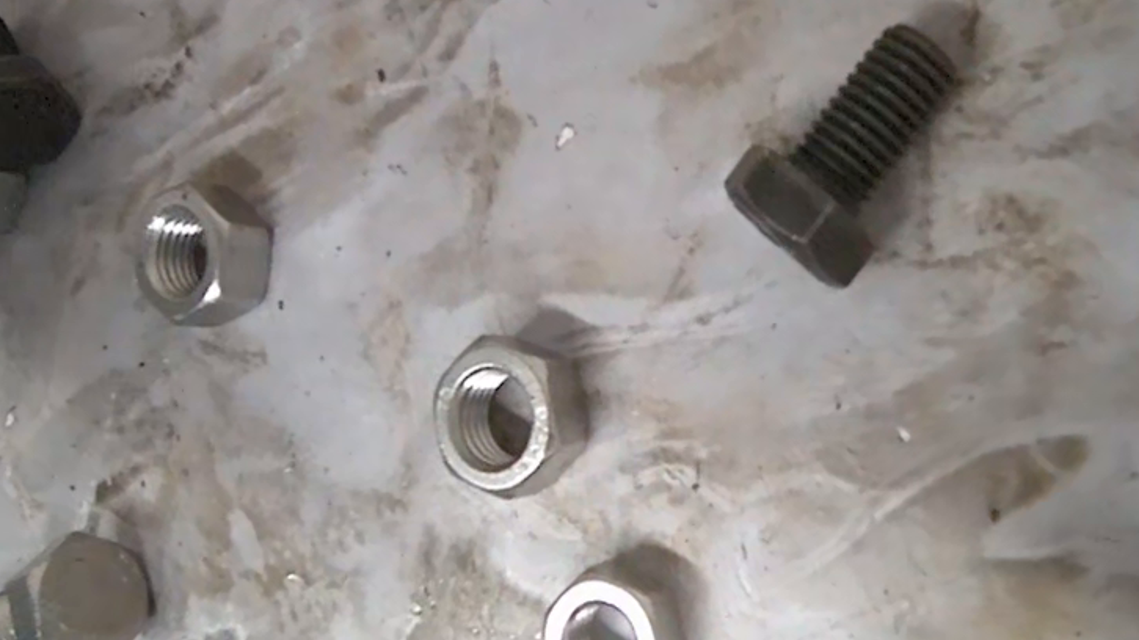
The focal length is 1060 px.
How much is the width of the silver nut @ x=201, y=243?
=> 2.7 cm
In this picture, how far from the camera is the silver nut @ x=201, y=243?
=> 21.0 cm
